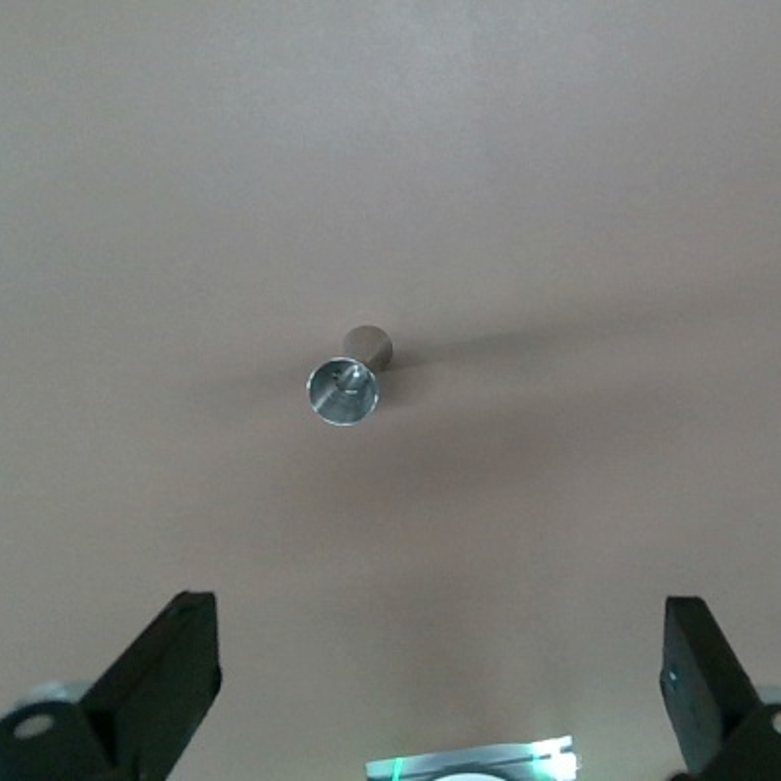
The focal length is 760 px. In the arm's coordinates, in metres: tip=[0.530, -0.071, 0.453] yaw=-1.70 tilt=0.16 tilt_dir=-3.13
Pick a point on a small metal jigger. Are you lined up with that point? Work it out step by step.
Small metal jigger: at (344, 381)
Spot straight below the gripper: (467, 261)
Gap right in the image ≈ -0.085 m
Gap up in the image ≈ -0.063 m
Image right, in the arm's axes = (cos(yaw), sin(yaw)) = (cos(-1.70), sin(-1.70)) = (-0.129, -0.992)
Image up, in the arm's axes = (-sin(yaw), cos(yaw)) = (0.992, -0.129)
Move = gap right · image right + gap up · image up = -0.085 · (-0.129, -0.992) + (-0.063) · (0.992, -0.129) = (-0.052, 0.092) m
Goal = tip + move = (0.530, -0.071) + (-0.052, 0.092) = (0.478, 0.021) m
Length of the move = √((-0.052)² + 0.092²) = 0.106 m
Lined up (within 0.02 m)? 0.106 ≥ 0.02, so no
